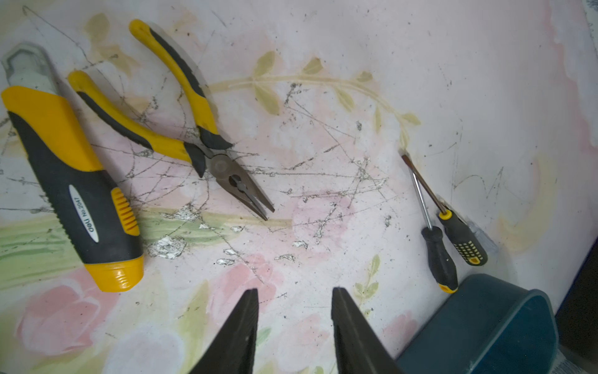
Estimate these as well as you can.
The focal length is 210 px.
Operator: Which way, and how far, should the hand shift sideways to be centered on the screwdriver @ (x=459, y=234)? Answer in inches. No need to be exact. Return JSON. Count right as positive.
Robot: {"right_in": 8}
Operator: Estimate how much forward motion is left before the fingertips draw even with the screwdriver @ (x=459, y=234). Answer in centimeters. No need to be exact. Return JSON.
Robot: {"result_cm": 14}
